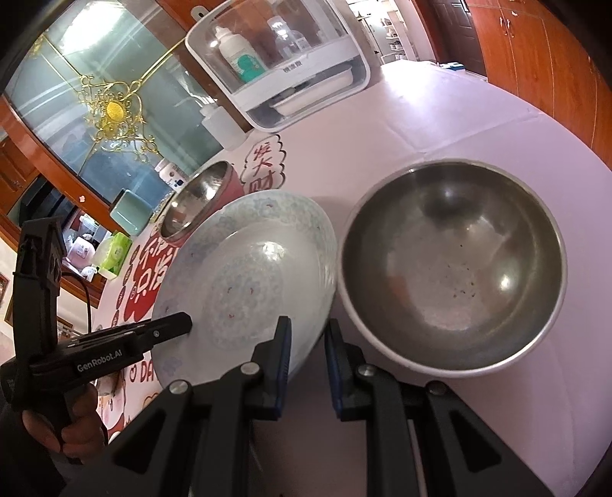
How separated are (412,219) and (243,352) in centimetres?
13.6

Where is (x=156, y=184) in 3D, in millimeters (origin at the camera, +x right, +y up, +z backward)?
(-484, 253, -606)

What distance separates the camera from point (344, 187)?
0.22 m

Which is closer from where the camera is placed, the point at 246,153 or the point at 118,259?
the point at 246,153

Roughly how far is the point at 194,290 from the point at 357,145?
0.785ft

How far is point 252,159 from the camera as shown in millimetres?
379

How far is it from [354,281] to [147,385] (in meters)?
0.30

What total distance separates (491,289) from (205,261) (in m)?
0.23

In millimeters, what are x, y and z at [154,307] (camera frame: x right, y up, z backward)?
(-142, -41, -182)

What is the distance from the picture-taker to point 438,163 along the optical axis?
0.10 meters

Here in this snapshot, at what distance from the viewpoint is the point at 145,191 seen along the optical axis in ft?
2.00

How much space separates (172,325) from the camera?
16.2 centimetres

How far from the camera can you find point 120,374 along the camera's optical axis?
0.897 feet

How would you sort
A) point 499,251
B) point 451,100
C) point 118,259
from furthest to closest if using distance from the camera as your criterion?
point 118,259 → point 451,100 → point 499,251

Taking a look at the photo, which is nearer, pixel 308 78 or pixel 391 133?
pixel 391 133

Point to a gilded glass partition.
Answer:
(107, 111)

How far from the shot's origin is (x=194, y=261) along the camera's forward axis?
0.21m

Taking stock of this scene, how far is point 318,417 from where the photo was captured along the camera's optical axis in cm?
12.5
